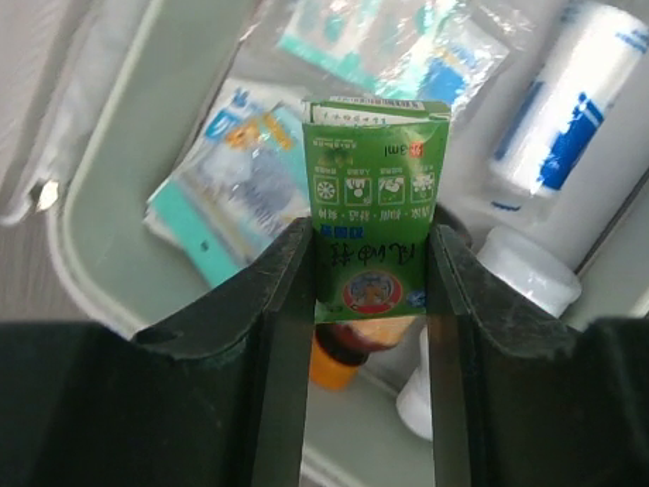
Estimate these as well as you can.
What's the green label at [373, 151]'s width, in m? 0.029 m
